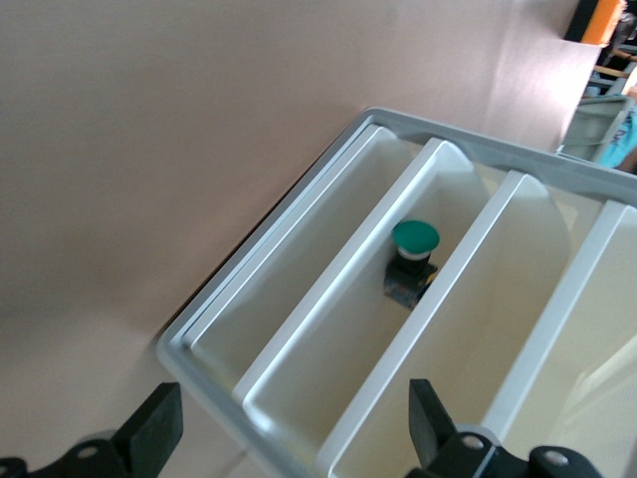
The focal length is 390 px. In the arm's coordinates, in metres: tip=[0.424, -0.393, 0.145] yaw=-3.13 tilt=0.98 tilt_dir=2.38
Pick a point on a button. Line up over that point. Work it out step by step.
Button: at (413, 250)
Where the gripper would land: (129, 238)
Error right in the picture ~ 0.167 m
Error up in the picture ~ -0.056 m
Picture right, in the arm's axes = (cos(yaw), sin(yaw)) = (cos(-3.13), sin(-3.13)) = (-1.000, -0.012)
Picture up, in the arm's axes = (-sin(yaw), cos(yaw)) = (0.012, -1.000)
Move = error right * picture right + error up * picture up = 0.167 * (-1.000, -0.012) + (-0.056) * (0.012, -1.000) = (-0.168, 0.054) m
Target = tip + move = (0.424, -0.393) + (-0.168, 0.054) = (0.256, -0.339) m
Distance to move = sqrt((-0.168)**2 + 0.054**2) = 0.176 m
Lined up to begin with (within 0.02 m)? 0.176 >= 0.02, so no
